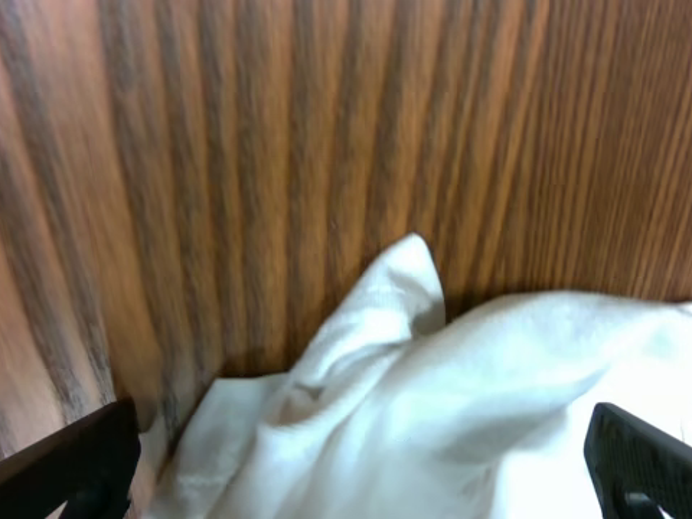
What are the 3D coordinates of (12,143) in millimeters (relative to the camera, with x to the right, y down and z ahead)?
(-50, -17, 72)

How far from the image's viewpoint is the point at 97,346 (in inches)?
3.57

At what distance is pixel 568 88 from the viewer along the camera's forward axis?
0.277 ft

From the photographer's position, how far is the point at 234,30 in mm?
71

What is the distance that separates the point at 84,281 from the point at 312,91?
5.2 cm

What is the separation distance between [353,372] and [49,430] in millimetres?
63

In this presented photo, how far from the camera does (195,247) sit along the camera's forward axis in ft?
0.280

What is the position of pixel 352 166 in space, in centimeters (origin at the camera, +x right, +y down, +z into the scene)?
(0.1, -1.7, 8.4)

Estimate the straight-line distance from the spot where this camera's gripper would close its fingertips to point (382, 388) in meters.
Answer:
0.009

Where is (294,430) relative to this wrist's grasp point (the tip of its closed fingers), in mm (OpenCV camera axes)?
(-14, 3, 7)

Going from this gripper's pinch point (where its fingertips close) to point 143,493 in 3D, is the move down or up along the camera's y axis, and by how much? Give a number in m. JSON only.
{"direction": "down", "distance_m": 0.021}

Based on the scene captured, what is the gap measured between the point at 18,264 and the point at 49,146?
0.073 ft

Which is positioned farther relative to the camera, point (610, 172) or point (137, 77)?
point (610, 172)

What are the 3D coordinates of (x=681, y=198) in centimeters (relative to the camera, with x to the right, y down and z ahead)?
(7.5, -1.4, 10.1)

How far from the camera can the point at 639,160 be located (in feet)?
0.310

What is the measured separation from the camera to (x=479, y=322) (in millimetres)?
98

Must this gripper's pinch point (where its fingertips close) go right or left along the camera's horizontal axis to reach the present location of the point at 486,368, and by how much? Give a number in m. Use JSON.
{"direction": "right", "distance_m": 0.027}

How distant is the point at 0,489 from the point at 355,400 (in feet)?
0.198

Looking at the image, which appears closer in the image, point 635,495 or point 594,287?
point 635,495

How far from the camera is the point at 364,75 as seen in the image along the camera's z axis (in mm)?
77

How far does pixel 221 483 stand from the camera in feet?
0.348

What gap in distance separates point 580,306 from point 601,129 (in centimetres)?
3.7

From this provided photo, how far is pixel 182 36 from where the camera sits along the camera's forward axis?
0.229 ft

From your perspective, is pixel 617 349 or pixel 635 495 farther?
pixel 617 349

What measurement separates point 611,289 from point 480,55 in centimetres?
6.7
